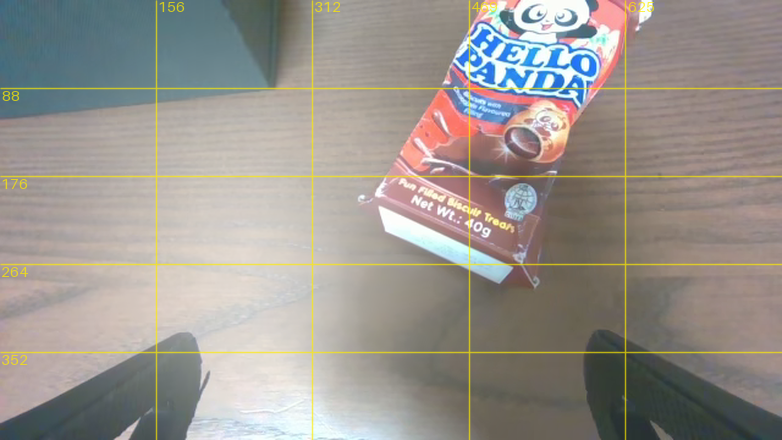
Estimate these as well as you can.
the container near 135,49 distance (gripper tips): 184 mm.
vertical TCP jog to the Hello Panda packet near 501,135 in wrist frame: Up 38 mm.
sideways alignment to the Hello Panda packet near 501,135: Right 42 mm.
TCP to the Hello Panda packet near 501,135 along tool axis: 75 mm.
